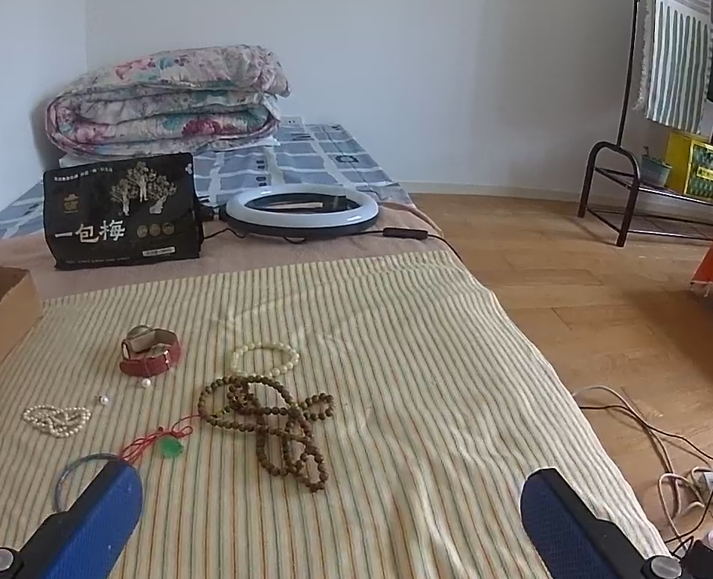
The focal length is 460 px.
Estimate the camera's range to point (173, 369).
around 40.2 centimeters
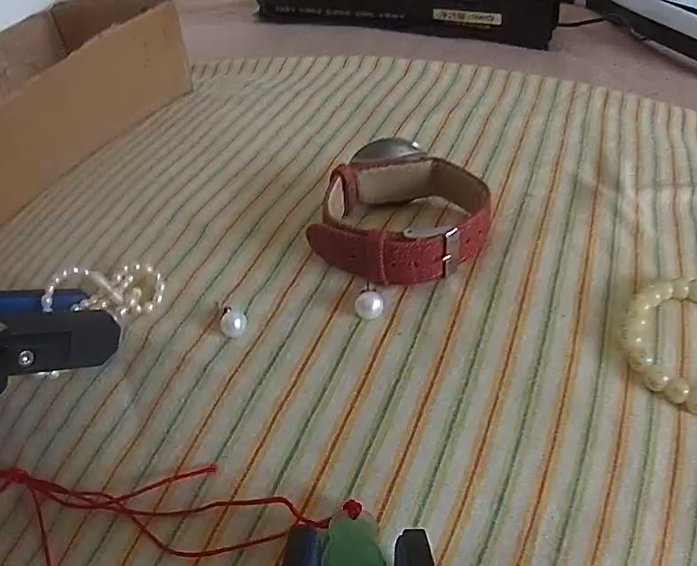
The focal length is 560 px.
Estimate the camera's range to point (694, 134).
around 25.1 centimeters
